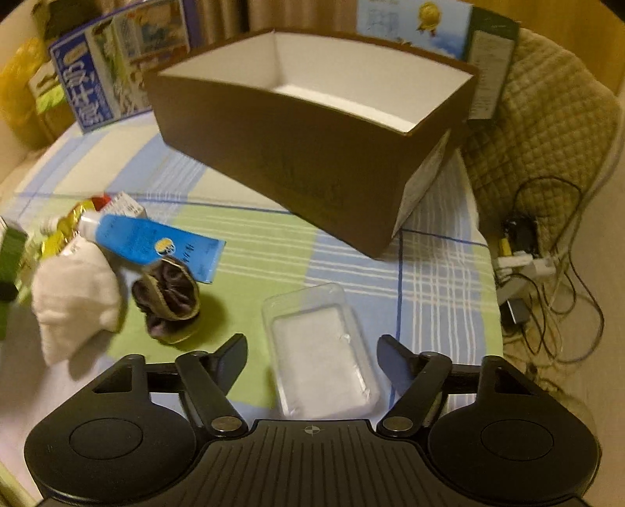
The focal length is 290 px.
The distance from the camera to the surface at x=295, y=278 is 23 centimetres.
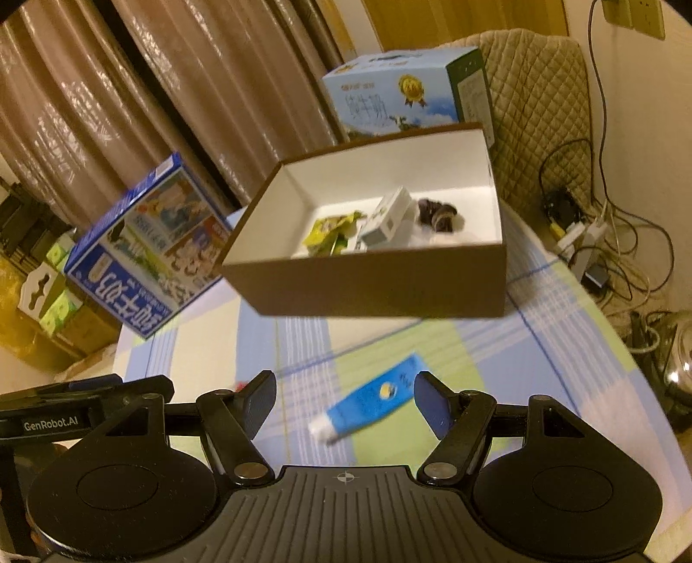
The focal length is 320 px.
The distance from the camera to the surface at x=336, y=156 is 49 centimetres.
